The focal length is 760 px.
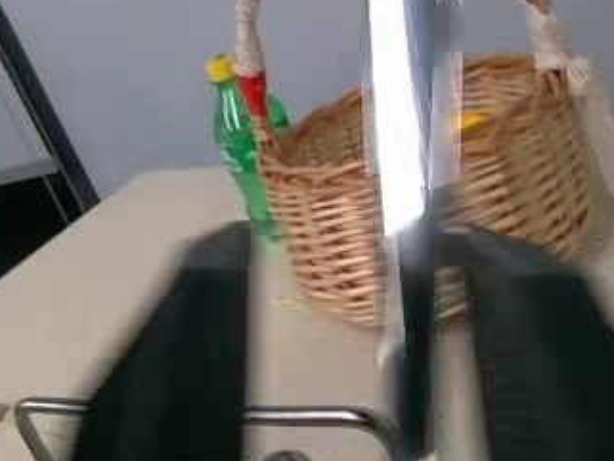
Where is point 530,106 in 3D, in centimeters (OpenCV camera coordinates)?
(12.4, -7.0, 42.9)

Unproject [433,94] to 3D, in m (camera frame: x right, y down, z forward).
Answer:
(0.017, -0.018, 0.102)

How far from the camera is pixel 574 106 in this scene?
463mm

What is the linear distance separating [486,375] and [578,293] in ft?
0.043

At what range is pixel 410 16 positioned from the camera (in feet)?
0.337

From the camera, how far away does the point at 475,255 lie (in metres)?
0.088

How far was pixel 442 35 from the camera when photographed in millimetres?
105

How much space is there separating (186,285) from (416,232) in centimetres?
3.5

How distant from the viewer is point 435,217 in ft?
0.331

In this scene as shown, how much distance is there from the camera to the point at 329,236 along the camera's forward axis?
42.7cm

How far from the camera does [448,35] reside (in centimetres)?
10.6

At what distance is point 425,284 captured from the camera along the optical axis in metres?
0.101

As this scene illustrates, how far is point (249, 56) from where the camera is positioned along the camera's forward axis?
486 mm

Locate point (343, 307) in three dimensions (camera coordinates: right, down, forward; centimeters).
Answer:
(2.0, 4.4, 44.0)
